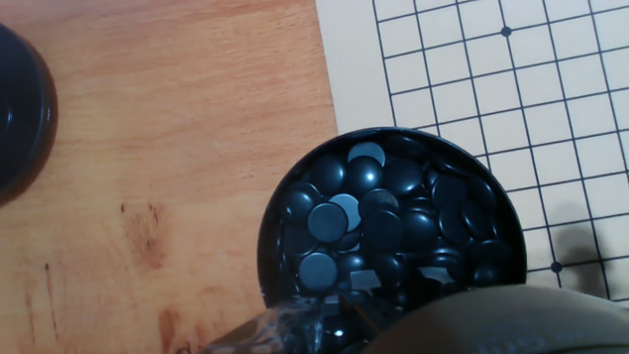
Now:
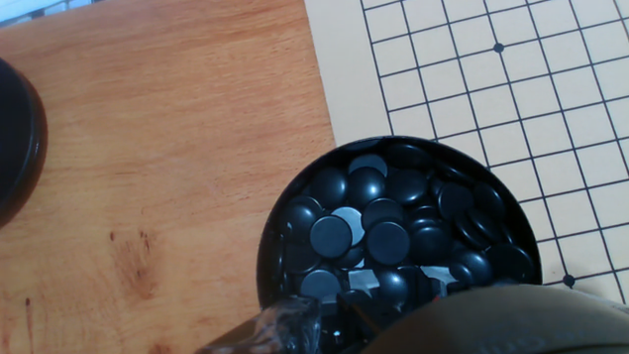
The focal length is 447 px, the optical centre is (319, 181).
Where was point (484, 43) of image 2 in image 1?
[492, 26]
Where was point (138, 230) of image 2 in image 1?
[147, 203]
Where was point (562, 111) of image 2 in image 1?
[565, 100]
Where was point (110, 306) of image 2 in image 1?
[123, 273]
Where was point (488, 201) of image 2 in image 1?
[481, 194]
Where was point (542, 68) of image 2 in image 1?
[549, 55]
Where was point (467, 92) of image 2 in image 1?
[470, 77]
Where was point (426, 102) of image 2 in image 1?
[429, 86]
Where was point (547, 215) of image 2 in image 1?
[540, 204]
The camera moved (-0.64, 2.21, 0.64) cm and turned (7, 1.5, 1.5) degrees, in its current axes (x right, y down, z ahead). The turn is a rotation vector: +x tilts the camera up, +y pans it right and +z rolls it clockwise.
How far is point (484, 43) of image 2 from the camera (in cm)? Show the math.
Same point in image 1: (492, 26)
Lens distortion: small
Without the rotation = (492, 26) rotated by (-7, -1.5, -1.5) degrees = (470, 82)
Disparity in y = 82 - 43 = 39 px
Pixels from centre = 82 - 181 = -99 px
Depth = (focal length * move down - pixels from centre * move ahead) / disparity = (447 * 2.21 - (-99) * 0.64) / 39 = (987.87 - (-63.36)) / 39 = 1051.23 / 39 = 27.0 cm
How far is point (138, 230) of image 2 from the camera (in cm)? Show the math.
Same point in image 1: (147, 203)
Lens distortion: small
Without the rotation = (147, 203) rotated by (-7, -1.5, -1.5) degrees = (132, 264)
Disparity in y = 264 - 230 = 34 px
Pixels from centre = 264 - 181 = 83 px
Depth = (focal length * move down - pixels from centre * move ahead) / disparity = (447 * 2.21 - 83 * 0.64) / 34 = (987.87 - 53.12) / 34 = 934.75 / 34 = 27.5 cm
